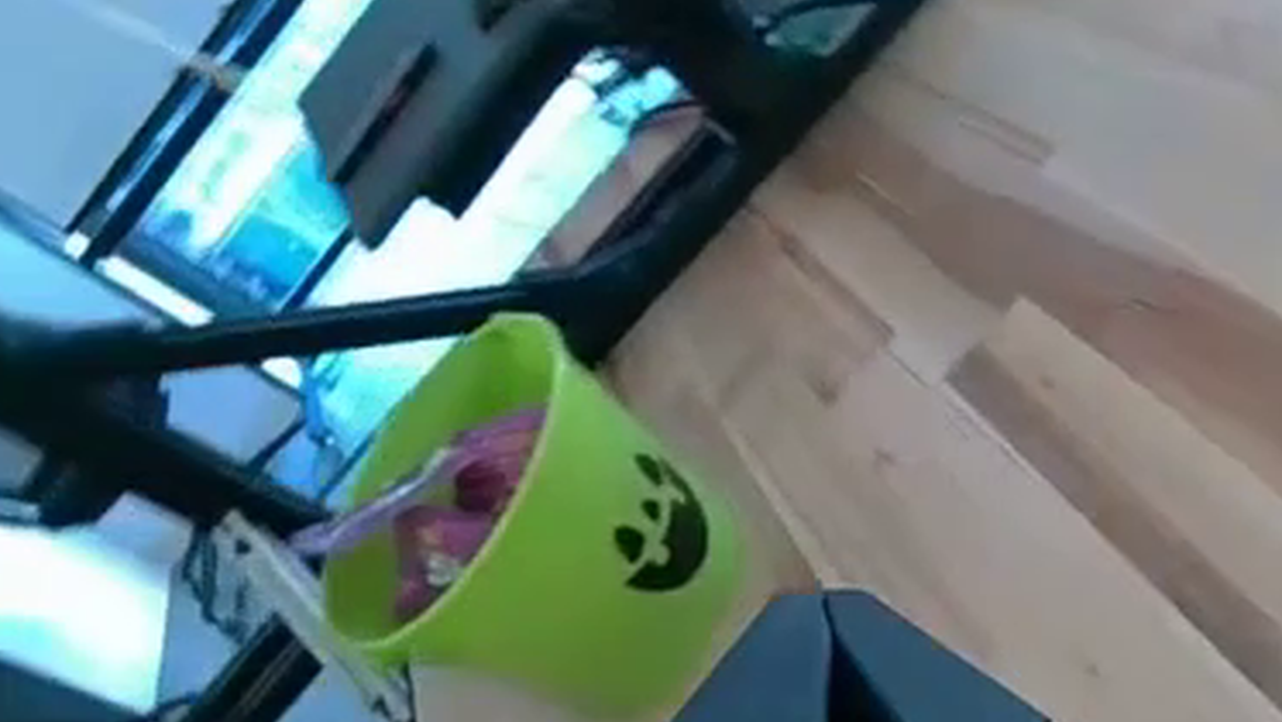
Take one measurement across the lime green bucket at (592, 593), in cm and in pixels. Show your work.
Physical size ≈ 12.2 cm
Edge pixels: (424, 663), (653, 434)
Apparent size = √((653 − 424)² + (663 − 434)²) = 324 px
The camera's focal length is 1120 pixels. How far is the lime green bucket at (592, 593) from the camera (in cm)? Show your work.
Depth = focal length × physical size / apparent size = 1120 × 12.2 / 324 = 42.2 cm
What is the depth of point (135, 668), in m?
3.042
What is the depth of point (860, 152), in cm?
56.3
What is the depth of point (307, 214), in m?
3.116
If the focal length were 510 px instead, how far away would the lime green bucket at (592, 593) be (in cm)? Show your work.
Depth = focal length × physical size / apparent size = 510 × 12.2 / 324 = 19.2 cm
